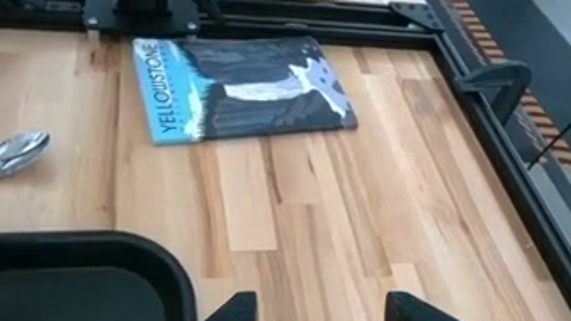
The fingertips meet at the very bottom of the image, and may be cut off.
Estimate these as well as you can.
Q: how far is the spoon off the gripper centerline, left or right?
A: Centering the tool tip on the spoon calls for a sideways translation of 0.235 metres to the left.
Q: What's the depth of the spoon in this frame?
A: Measured from the camera, the spoon is 0.472 metres away.
